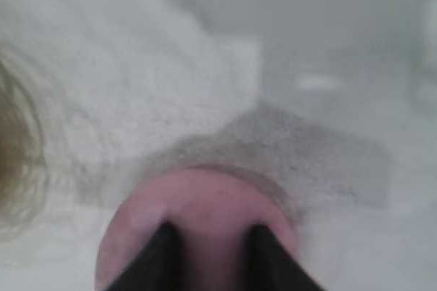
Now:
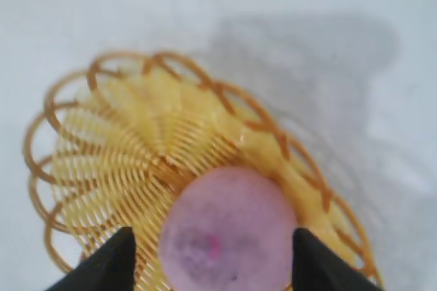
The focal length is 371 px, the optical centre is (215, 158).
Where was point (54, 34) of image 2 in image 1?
out of view
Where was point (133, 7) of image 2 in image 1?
out of view
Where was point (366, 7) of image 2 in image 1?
out of view
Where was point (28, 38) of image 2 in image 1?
out of view
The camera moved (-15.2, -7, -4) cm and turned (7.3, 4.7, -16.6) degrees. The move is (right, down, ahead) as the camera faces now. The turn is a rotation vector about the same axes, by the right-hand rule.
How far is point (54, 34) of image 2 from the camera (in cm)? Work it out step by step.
Match in image 1: out of view, so can't triangulate
Depth by eye ≈ 21.5 cm
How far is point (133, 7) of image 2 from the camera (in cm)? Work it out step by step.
Match in image 1: out of view, so can't triangulate
Depth by eye ≈ 20.1 cm
